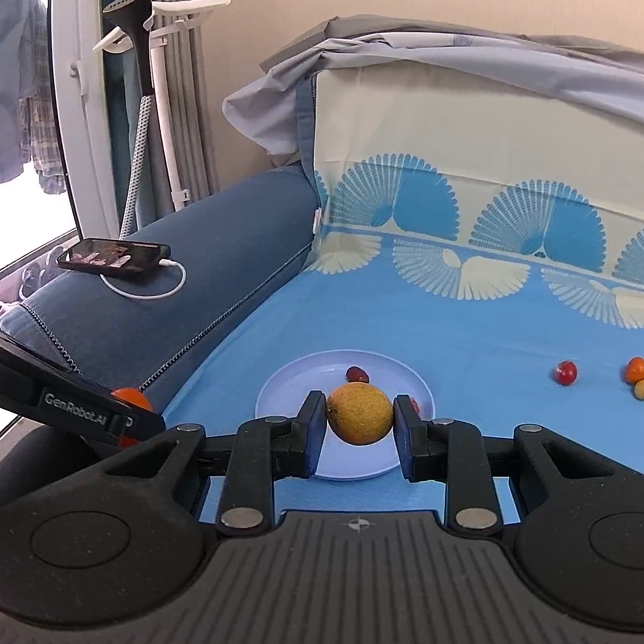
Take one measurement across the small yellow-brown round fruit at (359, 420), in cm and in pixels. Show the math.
Real span ≈ 2.2 cm
Edges: (359, 382), (359, 445)
Span in the image = 445 - 382 = 63 px
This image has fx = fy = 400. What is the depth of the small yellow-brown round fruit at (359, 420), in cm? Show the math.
Distance = focal length * real span / span in the image = 400 * 2.2 / 63 = 14.0 cm
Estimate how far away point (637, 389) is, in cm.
42.6
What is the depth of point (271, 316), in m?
0.603
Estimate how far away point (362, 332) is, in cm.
58.4
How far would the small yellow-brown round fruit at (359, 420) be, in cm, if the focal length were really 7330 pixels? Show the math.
Distance = focal length * real span / span in the image = 7330 * 2.2 / 63 = 256.0 cm
